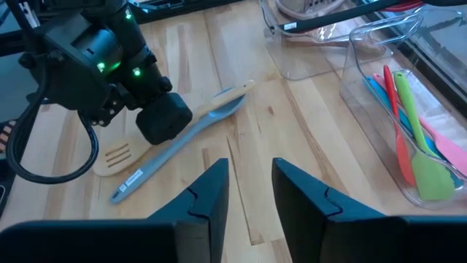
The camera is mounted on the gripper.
For the fingers to line up with the wooden spatula near <117, 158>, the hand should shift eight inches to the left.
